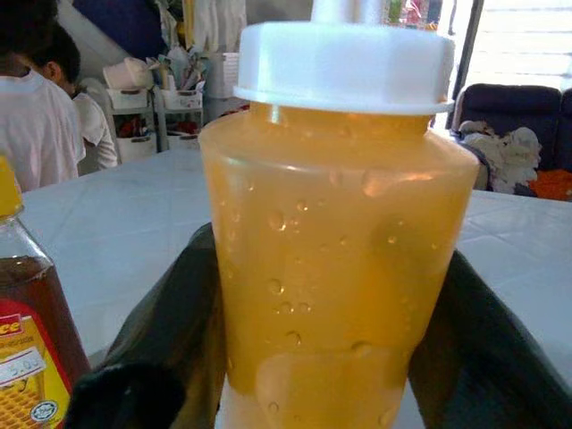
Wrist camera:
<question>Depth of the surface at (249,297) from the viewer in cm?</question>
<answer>about 6.2 cm</answer>
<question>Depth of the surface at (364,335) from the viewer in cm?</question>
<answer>about 6.1 cm</answer>
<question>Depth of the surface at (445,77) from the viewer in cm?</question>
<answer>about 6.0 cm</answer>
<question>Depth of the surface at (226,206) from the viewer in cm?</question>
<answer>about 5.9 cm</answer>
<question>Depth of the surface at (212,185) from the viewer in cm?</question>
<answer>about 6.1 cm</answer>
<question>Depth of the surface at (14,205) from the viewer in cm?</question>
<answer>about 14.0 cm</answer>
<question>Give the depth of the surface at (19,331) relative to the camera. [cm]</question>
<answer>about 14.6 cm</answer>
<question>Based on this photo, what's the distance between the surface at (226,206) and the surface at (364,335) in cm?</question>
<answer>about 3.2 cm</answer>
